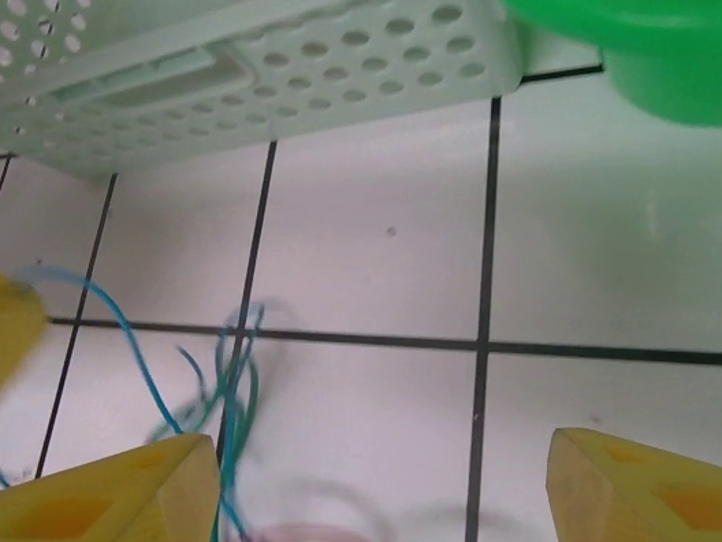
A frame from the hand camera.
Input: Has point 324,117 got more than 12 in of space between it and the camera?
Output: no
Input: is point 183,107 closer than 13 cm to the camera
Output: no
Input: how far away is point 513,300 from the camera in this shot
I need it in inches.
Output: Maybe 7 in.
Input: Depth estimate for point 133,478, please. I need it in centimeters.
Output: Approximately 8 cm.
